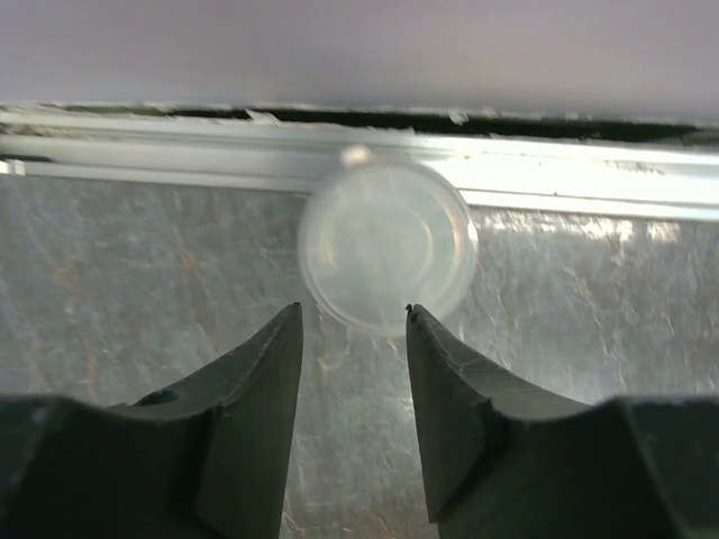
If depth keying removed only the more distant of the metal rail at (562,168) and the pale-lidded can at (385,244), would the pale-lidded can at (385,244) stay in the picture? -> yes
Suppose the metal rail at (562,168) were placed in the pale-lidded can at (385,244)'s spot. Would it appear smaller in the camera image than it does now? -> no
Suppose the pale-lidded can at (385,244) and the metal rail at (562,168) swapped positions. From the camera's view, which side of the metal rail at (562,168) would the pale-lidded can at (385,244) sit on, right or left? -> right
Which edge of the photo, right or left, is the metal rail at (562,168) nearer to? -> right
